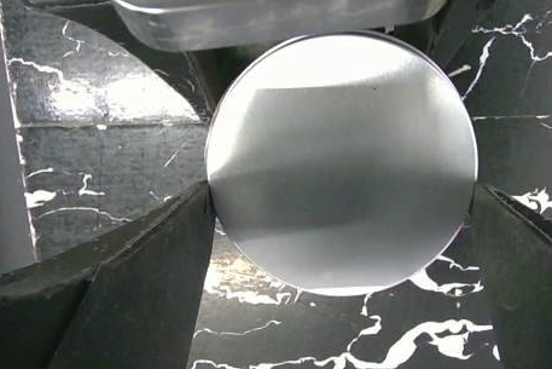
How far forward along the gripper's axis does the round silver lid at pixel (341, 150) sit relative to the gripper's fingertips?
5 mm.
pointing line of jaws within 26 mm of the round silver lid at pixel (341, 150)
True or false?
true
